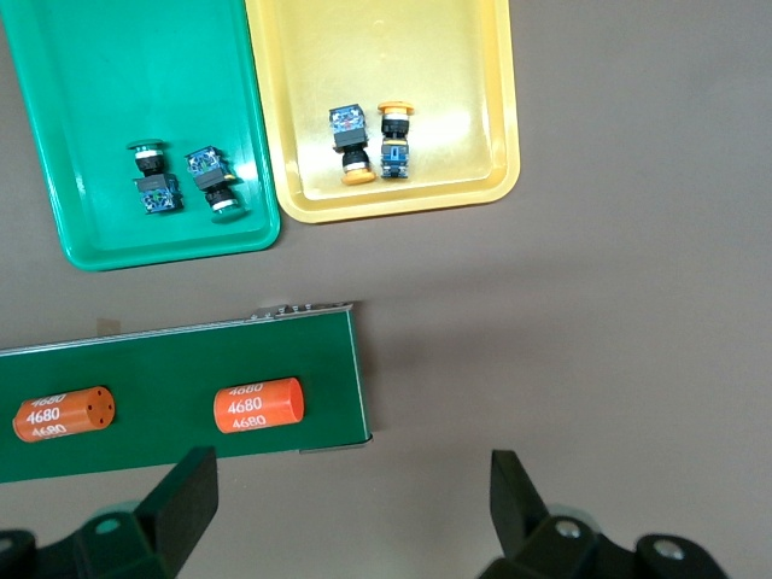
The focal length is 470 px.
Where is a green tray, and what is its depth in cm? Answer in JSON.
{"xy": [116, 72], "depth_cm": 51.3}
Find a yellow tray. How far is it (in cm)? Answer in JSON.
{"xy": [438, 54], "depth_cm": 50.3}
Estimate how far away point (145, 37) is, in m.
0.507
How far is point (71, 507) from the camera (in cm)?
61.4
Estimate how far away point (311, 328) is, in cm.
49.6
